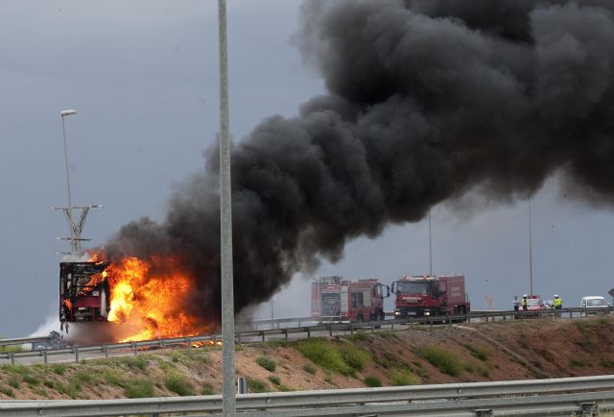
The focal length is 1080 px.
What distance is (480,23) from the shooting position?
5781cm

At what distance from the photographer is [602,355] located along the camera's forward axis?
2095 inches

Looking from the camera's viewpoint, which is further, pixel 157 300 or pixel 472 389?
pixel 157 300

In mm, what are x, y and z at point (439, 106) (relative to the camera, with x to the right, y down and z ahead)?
(6704, -5155, 54250)

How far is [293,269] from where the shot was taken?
160 feet

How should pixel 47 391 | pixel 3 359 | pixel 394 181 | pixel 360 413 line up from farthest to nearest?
pixel 394 181 > pixel 3 359 > pixel 47 391 > pixel 360 413

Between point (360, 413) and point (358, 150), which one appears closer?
point (360, 413)

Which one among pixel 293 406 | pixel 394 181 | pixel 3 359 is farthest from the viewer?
pixel 394 181

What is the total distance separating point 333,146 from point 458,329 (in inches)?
432

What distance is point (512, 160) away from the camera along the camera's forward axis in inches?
2210

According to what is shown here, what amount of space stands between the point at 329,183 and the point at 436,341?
870 centimetres

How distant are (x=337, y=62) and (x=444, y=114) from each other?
6.33 m

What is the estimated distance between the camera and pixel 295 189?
4738 cm

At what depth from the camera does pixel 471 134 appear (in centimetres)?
5541

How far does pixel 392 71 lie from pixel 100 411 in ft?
117

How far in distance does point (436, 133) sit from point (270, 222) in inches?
441

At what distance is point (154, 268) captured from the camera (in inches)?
1666

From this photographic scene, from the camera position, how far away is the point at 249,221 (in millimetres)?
45531

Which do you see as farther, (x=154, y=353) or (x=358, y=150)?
(x=358, y=150)

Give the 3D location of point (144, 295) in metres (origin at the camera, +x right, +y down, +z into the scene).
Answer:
(-6.30, 3.37, 41.69)

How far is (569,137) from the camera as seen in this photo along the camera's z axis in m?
56.5

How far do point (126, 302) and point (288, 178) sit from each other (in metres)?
9.93

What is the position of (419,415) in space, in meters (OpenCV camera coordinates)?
(2.12, 3.89, 20.25)
